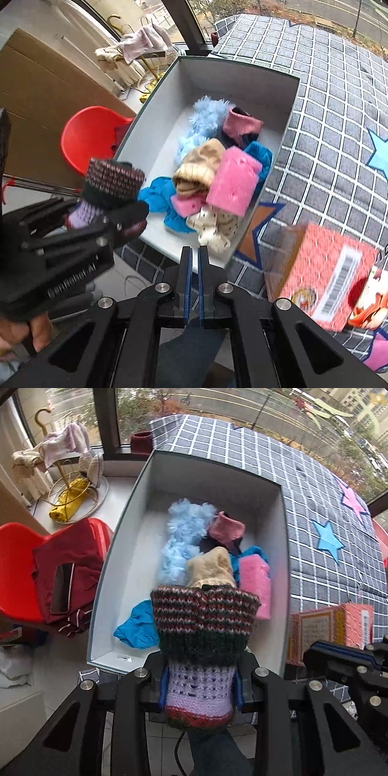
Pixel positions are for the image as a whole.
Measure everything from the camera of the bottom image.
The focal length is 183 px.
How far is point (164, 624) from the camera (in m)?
0.076
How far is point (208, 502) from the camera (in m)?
0.303
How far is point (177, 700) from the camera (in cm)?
6.9
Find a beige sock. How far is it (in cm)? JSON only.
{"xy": [209, 567], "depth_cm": 19.5}
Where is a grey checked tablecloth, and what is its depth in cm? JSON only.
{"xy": [311, 486], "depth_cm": 39.4}
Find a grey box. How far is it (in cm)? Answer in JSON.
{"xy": [283, 555], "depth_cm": 21.3}
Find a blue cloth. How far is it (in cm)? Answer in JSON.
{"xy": [137, 627], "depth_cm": 22.4}
